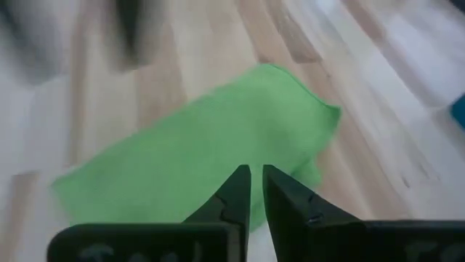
distance gripper fingertips→the towel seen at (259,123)?
A) 18 centimeters
B) 11 centimeters
Answer: B)
